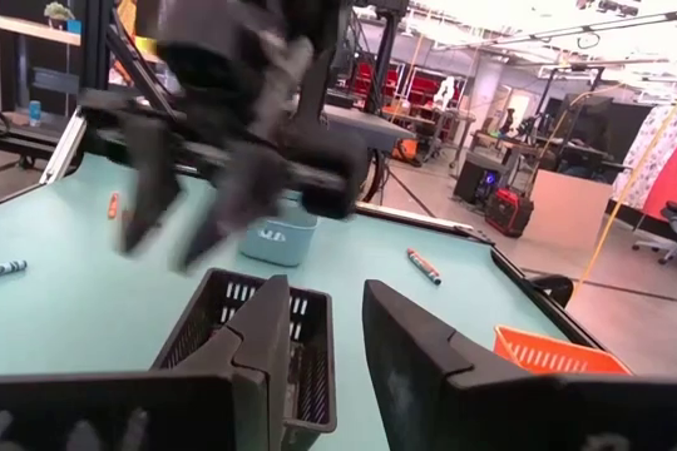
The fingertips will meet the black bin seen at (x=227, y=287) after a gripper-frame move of 69 mm left, 121 mm down and 224 mm forward.
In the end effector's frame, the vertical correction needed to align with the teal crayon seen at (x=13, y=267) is 114 mm down.
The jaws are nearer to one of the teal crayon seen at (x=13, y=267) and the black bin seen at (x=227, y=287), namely the black bin.
